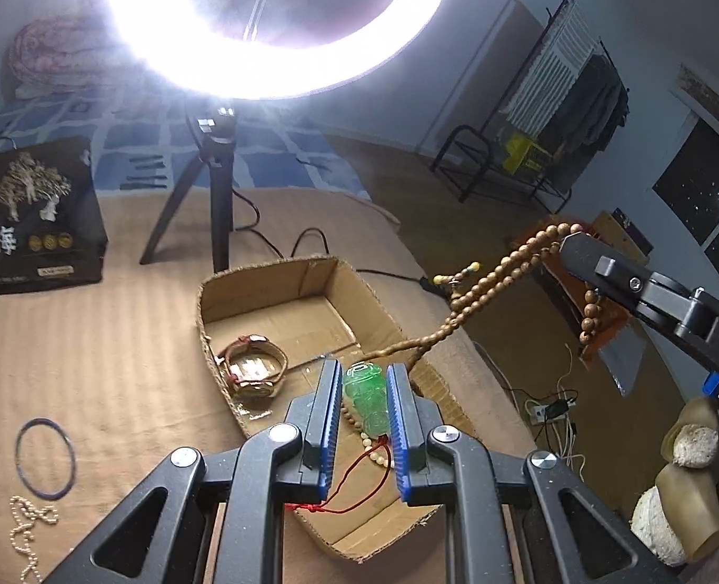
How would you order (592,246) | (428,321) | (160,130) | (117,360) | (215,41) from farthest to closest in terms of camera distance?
(160,130) → (428,321) → (117,360) → (215,41) → (592,246)

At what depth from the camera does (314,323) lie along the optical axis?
35.8 centimetres

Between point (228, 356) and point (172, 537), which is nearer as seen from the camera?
point (172, 537)

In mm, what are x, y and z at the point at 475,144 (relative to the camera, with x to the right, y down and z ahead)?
(761, -967, 1878)

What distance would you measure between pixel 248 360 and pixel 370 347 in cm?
13.1

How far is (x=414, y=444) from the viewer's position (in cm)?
7.6

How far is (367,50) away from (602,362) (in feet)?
5.785

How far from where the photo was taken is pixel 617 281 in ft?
0.331

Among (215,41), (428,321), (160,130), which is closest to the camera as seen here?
(215,41)

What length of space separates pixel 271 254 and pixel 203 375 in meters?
0.191

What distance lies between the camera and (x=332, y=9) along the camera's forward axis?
0.570 ft

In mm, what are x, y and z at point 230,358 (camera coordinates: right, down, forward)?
(-117, 60, 273)

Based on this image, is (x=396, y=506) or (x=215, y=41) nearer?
(x=215, y=41)

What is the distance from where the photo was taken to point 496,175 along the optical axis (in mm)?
2298

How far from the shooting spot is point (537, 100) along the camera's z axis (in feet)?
4.839

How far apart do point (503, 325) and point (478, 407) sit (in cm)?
84.8

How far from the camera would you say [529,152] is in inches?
69.33

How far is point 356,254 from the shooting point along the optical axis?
482 millimetres

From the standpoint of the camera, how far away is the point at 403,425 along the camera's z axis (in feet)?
0.275

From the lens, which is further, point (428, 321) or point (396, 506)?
point (428, 321)

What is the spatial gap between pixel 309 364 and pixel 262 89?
0.849 feet

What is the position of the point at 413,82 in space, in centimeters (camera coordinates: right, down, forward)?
(31.4, -122.2, 159.7)

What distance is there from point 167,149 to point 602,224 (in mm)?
1954
